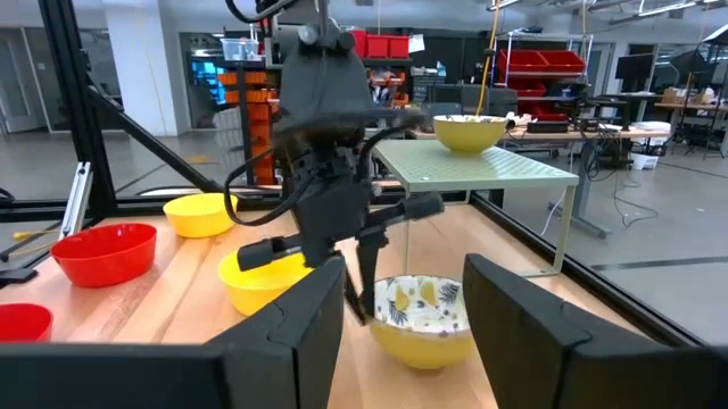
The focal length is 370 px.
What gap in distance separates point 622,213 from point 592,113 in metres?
0.93

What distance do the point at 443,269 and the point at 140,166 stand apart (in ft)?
13.32

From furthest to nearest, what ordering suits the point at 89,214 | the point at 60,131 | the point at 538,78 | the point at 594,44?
the point at 60,131, the point at 594,44, the point at 538,78, the point at 89,214

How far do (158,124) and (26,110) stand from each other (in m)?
1.69

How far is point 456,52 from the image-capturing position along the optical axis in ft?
14.30

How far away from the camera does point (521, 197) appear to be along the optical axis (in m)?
3.46

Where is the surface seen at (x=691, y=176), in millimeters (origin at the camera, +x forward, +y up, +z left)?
(4321, 354, -3875)

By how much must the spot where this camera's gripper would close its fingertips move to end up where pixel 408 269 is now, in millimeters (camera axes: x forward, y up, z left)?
(400, -69, -50)

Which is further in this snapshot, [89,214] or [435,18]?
[435,18]

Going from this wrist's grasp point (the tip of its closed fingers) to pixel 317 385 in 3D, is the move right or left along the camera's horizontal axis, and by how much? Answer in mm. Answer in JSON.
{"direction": "left", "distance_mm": 20}

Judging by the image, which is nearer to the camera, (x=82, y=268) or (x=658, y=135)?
(x=82, y=268)

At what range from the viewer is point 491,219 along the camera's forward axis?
2.280ft

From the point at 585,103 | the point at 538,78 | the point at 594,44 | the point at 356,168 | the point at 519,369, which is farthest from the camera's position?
the point at 594,44

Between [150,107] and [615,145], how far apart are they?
526.3cm

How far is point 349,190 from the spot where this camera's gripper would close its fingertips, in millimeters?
180

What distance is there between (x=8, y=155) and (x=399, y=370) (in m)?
5.67

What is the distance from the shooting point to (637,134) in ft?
8.68

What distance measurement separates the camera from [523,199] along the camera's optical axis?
338.7 centimetres

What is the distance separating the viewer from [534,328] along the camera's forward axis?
6.7 centimetres

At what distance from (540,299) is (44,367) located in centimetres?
7.7

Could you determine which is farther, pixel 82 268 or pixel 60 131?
pixel 60 131

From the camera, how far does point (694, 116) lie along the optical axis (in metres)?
4.38

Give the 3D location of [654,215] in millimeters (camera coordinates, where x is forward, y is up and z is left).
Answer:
(3155, -77, -2513)

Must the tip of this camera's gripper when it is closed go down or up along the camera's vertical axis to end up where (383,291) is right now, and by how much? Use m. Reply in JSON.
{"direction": "down", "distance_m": 0.065}

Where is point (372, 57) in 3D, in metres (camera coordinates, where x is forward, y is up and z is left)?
(2.118, 0.861, -0.044)

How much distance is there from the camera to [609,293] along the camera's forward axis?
1.393 feet

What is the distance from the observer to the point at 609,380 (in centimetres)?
5.0
